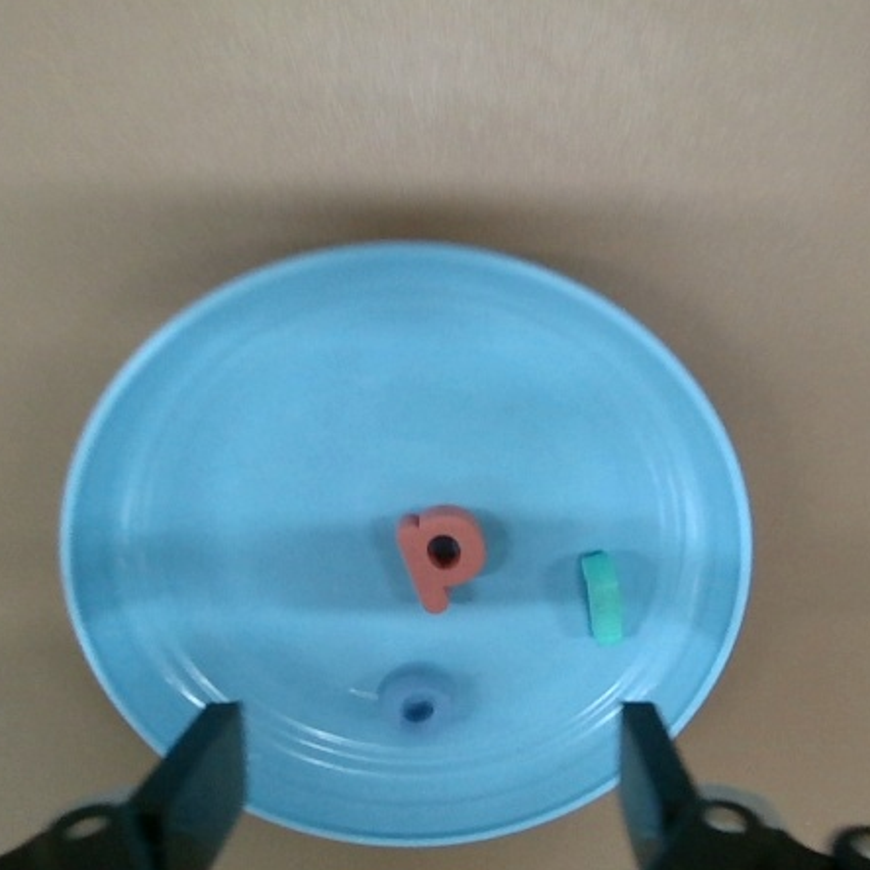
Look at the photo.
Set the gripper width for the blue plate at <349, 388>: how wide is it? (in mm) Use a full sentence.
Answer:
The blue plate at <349, 388> has a width of 195 millimetres.
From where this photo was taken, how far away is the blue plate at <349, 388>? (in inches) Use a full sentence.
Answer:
The distance between the lens and the blue plate at <349, 388> is 8.8 inches.
